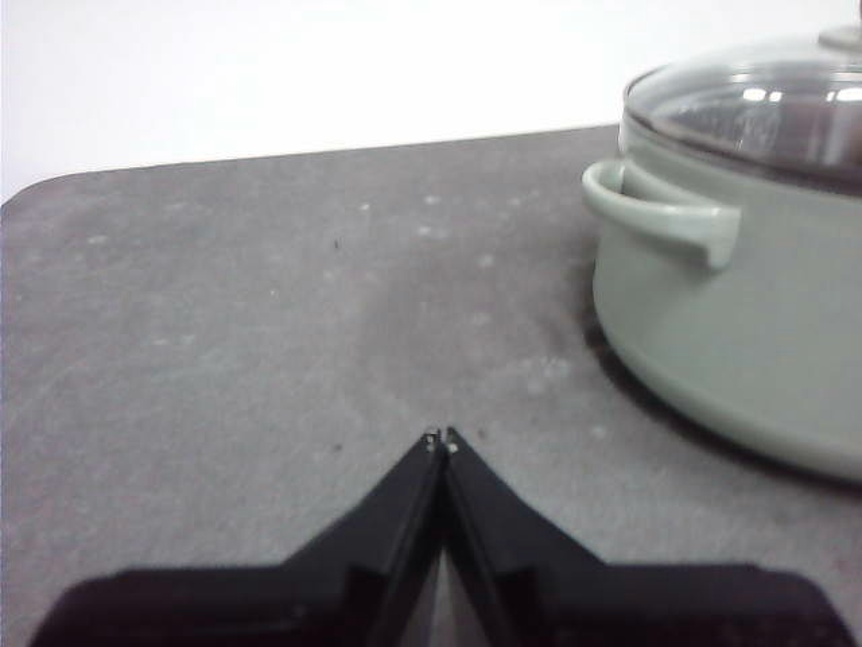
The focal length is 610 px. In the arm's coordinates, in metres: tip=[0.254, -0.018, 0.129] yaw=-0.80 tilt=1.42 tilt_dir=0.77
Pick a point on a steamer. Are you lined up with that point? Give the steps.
Steamer: pixel (754, 298)
Where the gripper would land if it went straight down: below the image
Gap right in the image ≈ 0.122 m
Gap up in the image ≈ 0.111 m
Image right, in the arm's axes = (cos(yaw), sin(yaw)) = (cos(-0.80), sin(-0.80)) = (0.697, -0.717)
Image up, in the arm's axes = (-sin(yaw), cos(yaw)) = (0.717, 0.697)
Move = gap right × image right + gap up × image up = 0.122 × (0.697, -0.717) + 0.111 × (0.717, 0.697) = (0.165, -0.010) m
Goal = tip + move = (0.254, -0.018) + (0.165, -0.010) = (0.419, -0.028) m
Distance to move = √(0.165² + (-0.010)²) = 0.165 m
Lined up (within 0.02 m)? 0.165 ≥ 0.02, so no
